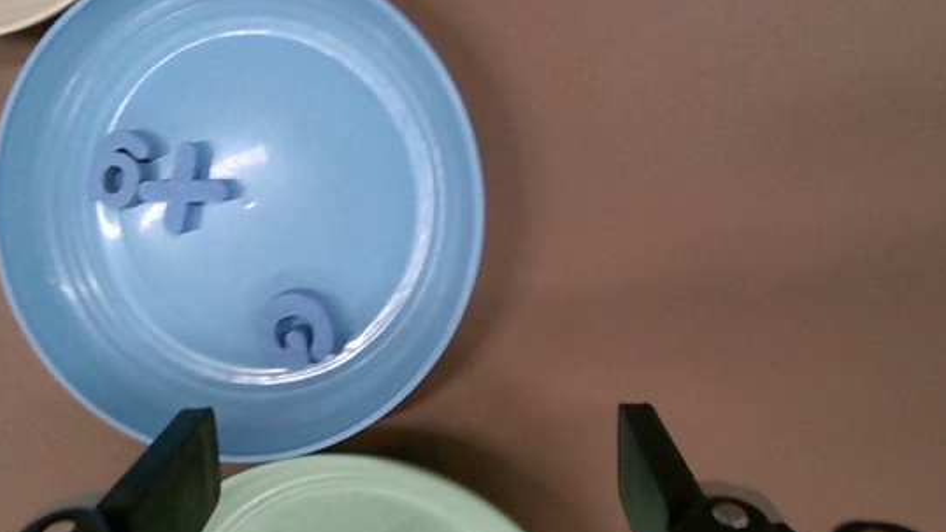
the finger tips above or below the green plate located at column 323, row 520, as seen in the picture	Above.
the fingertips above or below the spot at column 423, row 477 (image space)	Above.
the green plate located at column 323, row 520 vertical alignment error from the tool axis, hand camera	Down by 10cm.
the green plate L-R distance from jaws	Left by 5cm.
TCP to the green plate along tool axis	11cm.
